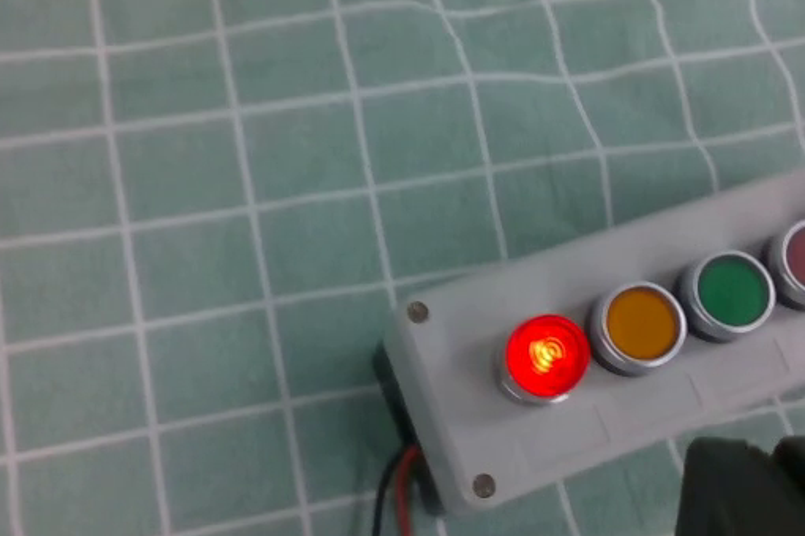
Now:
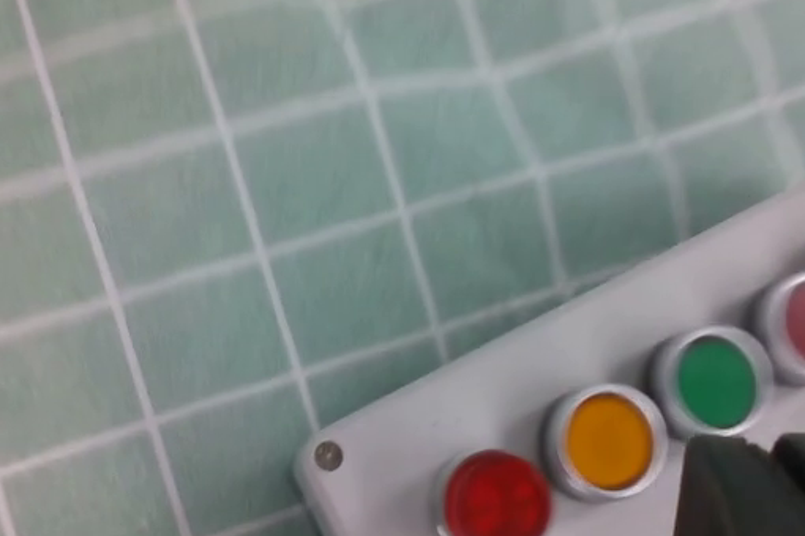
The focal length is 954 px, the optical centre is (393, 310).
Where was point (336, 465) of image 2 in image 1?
[423, 319]
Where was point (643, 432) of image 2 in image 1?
[671, 319]
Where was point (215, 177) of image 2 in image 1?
[341, 126]
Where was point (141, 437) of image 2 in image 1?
[259, 313]
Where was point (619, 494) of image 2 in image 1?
[647, 363]
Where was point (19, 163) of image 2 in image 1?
[193, 96]
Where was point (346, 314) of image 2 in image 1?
[432, 246]
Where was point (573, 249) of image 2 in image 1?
[623, 222]
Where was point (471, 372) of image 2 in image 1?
[536, 264]
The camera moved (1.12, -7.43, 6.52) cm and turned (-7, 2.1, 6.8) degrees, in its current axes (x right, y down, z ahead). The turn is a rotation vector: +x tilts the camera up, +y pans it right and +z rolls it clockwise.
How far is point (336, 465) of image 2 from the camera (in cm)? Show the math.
In image 1: (423, 319)
Lens distortion: small
Corrected for the turn = (423, 319) rotated by (7, -2.1, -6.8) degrees = (382, 201)
Disparity in y = 201 - 465 = -264 px
Pixels from centre = 201 - 310 = -109 px
Depth = (focal length · move down - pixels from centre · move ahead) / disparity = (954 · (-7.43) - (-109) · 6.52) / (-264) = (-7088.22 - (-710.68)) / (-264) = -6377.54 / (-264) = 24.2 cm
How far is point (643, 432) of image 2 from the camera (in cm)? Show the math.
In image 1: (671, 319)
Lens distortion: small
Corrected for the turn = (671, 319) rotated by (7, -2.1, -6.8) degrees = (628, 172)
Disparity in y = 172 - 432 = -260 px
Pixels from centre = 172 - 310 = -138 px
Depth = (focal length · move down - pixels from centre · move ahead) / disparity = (954 · (-7.43) - (-138) · 6.52) / (-260) = (-7088.22 - (-899.76)) / (-260) = -6188.46 / (-260) = 23.8 cm
